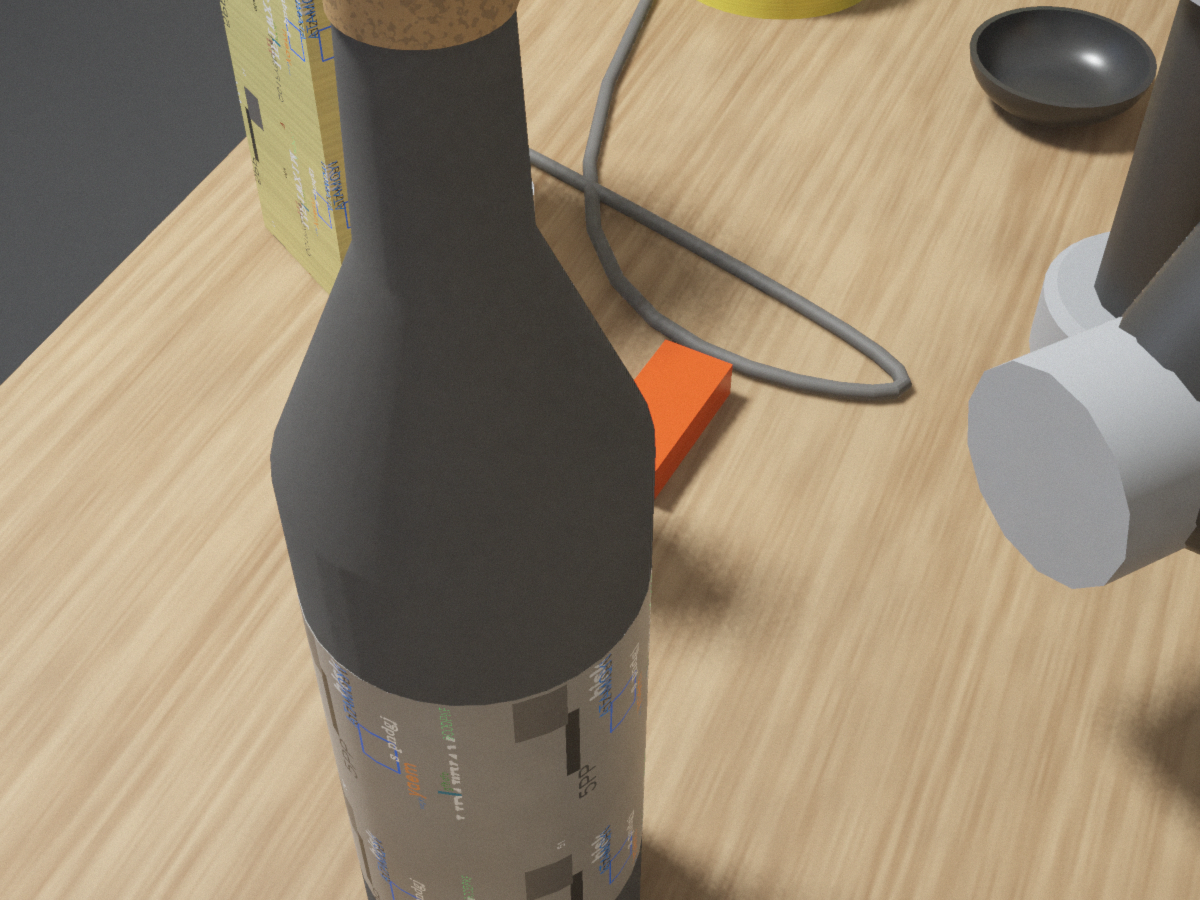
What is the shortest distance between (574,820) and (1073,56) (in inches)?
20.08

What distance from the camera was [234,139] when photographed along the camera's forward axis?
1899 mm

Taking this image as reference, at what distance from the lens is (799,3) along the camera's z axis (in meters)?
0.754

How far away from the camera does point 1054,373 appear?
38.9 centimetres

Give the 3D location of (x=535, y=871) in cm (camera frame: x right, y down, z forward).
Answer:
(-1.5, 9.8, 36.1)

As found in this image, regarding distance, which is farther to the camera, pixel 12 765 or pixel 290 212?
pixel 290 212

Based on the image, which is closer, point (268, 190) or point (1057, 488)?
point (1057, 488)

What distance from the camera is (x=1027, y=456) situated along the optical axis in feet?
1.348

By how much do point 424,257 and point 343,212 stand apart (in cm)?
33.4

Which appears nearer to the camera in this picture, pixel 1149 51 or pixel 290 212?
pixel 290 212

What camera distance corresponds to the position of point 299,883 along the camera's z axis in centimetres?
44.6

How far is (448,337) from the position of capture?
0.863 feet

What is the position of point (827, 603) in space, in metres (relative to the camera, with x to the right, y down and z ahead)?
(0.075, 0.051, 0.514)

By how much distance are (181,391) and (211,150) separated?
1380 mm

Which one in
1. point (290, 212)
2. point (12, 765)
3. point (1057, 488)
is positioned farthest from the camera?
point (290, 212)

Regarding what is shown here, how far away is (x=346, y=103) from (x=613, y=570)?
0.105m

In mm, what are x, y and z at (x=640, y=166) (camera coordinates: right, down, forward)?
(18, -123, 679)

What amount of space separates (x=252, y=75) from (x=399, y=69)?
37.3 centimetres

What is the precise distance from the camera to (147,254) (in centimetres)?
63.8

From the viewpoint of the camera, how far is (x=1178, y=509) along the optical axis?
38.8 centimetres

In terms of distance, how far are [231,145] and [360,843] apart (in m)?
1.625

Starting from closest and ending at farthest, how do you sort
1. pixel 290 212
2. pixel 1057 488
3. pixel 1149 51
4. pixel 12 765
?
pixel 1057 488, pixel 12 765, pixel 290 212, pixel 1149 51

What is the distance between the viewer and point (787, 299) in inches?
24.07
